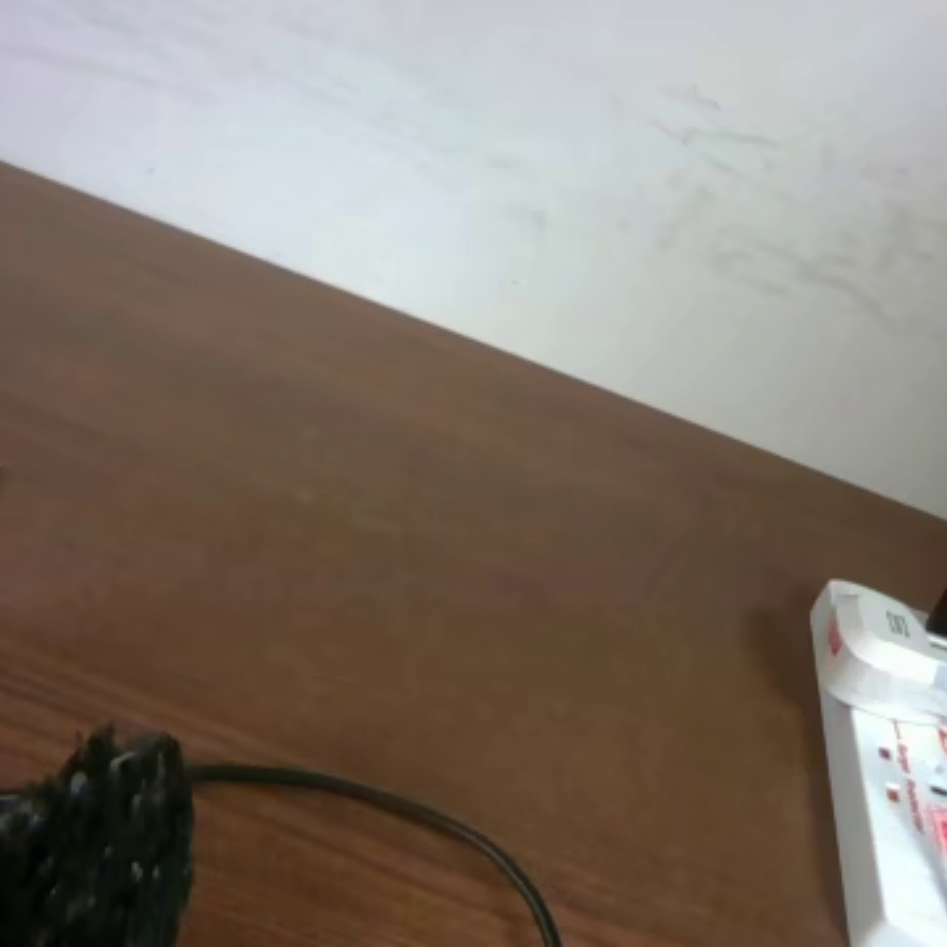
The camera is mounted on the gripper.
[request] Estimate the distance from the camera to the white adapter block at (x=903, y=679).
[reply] 35.9 cm
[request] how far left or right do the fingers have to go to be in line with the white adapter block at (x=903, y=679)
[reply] 12.4 cm to the right
